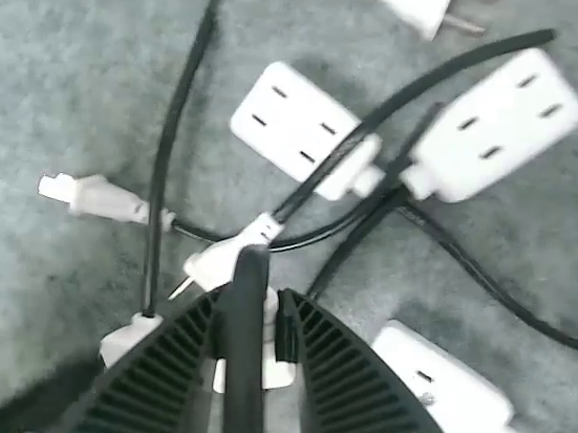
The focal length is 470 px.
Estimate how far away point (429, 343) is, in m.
0.170
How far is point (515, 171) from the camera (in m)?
0.171
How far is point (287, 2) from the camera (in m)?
0.187
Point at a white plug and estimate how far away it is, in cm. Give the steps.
Position in the image: (523, 109)
Edges: (460, 97), (513, 170)
Size in the image = √((513 − 460)² + (170 − 97)²) = 90 px
Real size ≈ 2.9 cm
Depth = focal length × real size ÷ size in the image = 470 × 2.9 ÷ 90 = 15.1 cm
